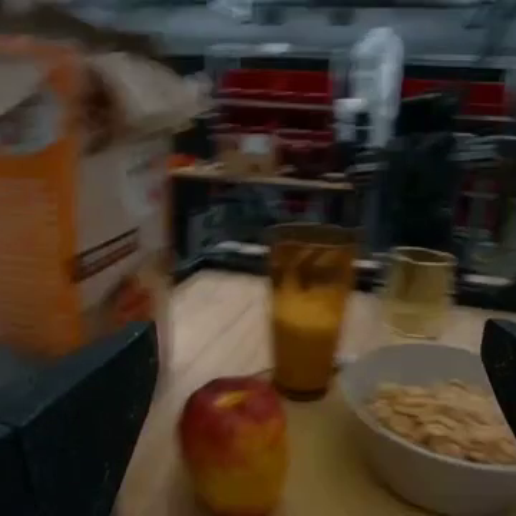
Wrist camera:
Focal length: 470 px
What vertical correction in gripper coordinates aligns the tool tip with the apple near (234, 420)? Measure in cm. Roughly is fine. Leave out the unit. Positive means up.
-13
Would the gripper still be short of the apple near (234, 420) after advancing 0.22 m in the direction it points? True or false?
false
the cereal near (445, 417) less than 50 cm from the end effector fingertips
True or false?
true
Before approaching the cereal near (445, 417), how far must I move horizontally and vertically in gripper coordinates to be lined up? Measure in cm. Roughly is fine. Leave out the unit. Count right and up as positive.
(10, -17)
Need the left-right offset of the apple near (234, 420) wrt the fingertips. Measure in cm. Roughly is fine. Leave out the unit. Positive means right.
-4
